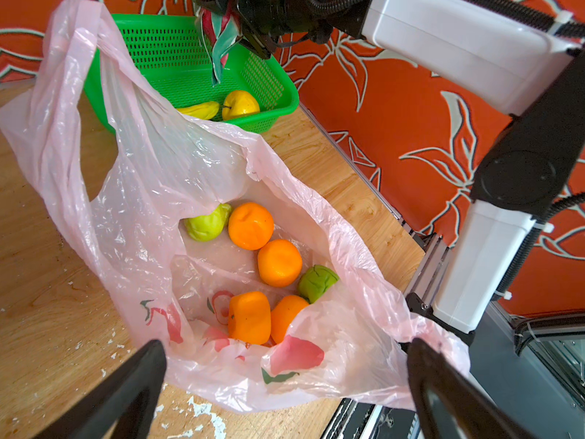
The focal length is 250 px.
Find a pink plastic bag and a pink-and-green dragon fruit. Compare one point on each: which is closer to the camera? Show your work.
Pink plastic bag: pixel (162, 160), depth ~ 27.2 cm
Pink-and-green dragon fruit: pixel (221, 30), depth ~ 37.9 cm
Comparison: 27.2 < 37.9
Closer: pink plastic bag
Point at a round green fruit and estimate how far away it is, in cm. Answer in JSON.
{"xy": [318, 280], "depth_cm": 40.1}
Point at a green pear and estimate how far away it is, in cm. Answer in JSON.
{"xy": [206, 224], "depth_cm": 38.5}
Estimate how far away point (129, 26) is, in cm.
43.3
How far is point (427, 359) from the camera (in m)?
0.079
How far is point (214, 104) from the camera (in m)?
0.540
